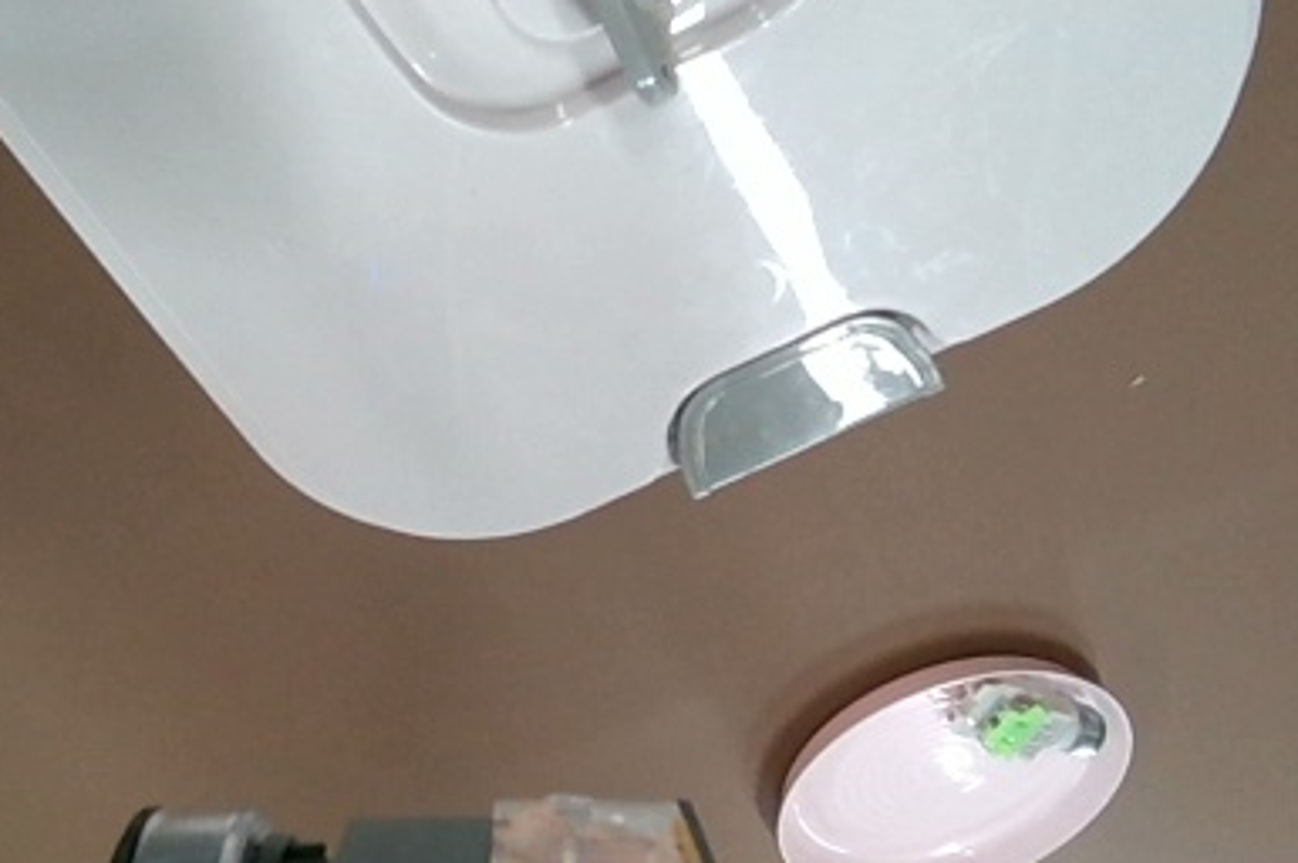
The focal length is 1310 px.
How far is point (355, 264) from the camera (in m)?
0.272
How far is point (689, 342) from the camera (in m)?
0.295
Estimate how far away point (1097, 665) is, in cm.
63.6
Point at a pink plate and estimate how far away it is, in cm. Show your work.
Position in the image: (918, 804)
Edge pixels: (787, 861), (1112, 698)
Size in the image = √((1112 − 787)² + (861 − 698)²) = 364 px
True size ≈ 18.0 cm
Distance from the camera = focal length × true size ÷ size in the image = 1310 × 18.0 ÷ 364 = 64.8 cm
